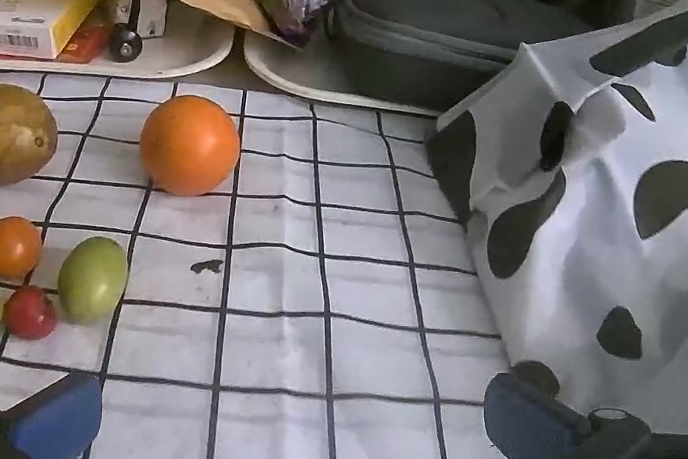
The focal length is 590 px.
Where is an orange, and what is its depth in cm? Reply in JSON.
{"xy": [191, 148], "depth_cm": 28.3}
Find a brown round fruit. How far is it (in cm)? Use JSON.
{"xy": [0, 130], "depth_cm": 26.4}
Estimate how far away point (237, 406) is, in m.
0.224
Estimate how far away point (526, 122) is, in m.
0.311
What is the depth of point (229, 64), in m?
0.412
